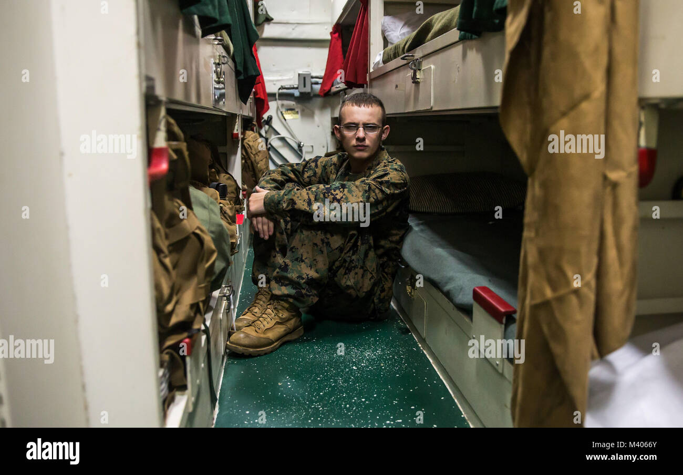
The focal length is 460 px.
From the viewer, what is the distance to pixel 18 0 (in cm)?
69

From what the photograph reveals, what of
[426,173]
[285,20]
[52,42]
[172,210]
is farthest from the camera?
[285,20]

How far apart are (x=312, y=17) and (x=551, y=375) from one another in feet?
12.1

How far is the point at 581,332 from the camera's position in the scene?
2.40ft

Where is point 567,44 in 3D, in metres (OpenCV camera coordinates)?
(0.35, -0.30, 0.71)

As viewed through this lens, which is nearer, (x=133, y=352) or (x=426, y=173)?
(x=133, y=352)

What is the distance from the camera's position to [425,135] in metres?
2.64

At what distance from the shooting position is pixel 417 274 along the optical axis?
1.80 m

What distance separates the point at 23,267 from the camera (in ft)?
2.51

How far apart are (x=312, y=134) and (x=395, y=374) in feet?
9.04

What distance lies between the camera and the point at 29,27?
0.70m

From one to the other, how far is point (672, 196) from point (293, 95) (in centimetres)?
327

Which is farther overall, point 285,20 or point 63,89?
point 285,20

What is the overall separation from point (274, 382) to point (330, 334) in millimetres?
402

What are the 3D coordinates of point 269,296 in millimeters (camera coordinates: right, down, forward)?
(-292, 237, 1878)

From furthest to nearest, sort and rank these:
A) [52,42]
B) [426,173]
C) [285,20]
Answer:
[285,20]
[426,173]
[52,42]

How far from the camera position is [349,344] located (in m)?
1.77

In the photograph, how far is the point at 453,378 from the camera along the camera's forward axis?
1471 mm

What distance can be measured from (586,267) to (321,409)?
892 millimetres

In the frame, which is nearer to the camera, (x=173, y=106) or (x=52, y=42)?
(x=52, y=42)

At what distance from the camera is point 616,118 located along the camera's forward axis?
72cm

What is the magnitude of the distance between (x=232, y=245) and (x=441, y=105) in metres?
0.93
